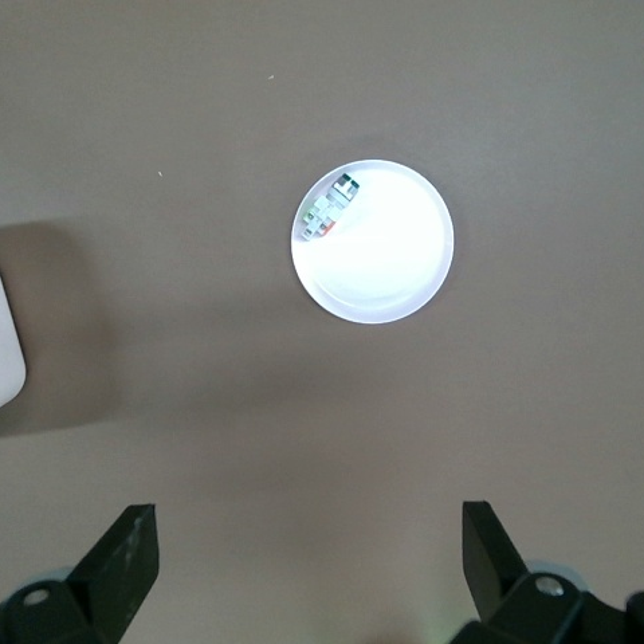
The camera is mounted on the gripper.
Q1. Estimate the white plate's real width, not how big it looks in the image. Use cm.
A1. 18.5

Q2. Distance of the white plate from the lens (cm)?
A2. 60.5

